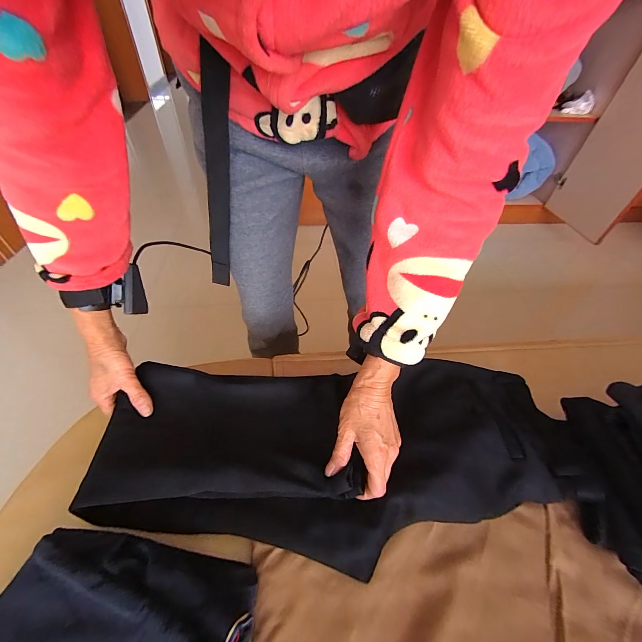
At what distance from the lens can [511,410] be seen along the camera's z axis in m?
0.430

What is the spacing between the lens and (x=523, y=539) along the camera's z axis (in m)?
0.356

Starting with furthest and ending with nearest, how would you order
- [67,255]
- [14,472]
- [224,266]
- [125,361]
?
[14,472] > [224,266] > [125,361] > [67,255]

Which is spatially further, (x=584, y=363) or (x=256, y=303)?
(x=584, y=363)

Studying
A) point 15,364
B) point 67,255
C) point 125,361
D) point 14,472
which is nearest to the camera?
point 67,255

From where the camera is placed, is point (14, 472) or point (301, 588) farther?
point (14, 472)

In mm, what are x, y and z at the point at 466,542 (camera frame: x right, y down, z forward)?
(171, 259, 347)

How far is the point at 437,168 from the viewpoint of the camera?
0.838 feet

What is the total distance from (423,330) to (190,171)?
0.571 meters

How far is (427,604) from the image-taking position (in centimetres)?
30.8

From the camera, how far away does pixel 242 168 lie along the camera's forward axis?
457mm

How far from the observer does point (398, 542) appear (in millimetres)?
346

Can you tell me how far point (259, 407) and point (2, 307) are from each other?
1.667 m

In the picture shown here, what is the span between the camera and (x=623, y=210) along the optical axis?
56.66 inches

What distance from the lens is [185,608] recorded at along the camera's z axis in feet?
0.877

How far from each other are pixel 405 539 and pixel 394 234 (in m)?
0.348

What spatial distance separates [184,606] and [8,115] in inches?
17.48

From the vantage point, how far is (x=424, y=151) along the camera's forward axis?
25.8 cm

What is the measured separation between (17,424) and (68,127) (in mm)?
1482

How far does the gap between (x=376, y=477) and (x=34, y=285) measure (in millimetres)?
1835

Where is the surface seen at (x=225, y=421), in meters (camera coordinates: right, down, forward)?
(-0.130, 0.137, 0.403)

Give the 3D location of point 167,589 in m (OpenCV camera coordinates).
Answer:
(-0.143, 0.250, 0.276)

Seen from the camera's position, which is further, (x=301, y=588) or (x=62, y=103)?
(x=301, y=588)
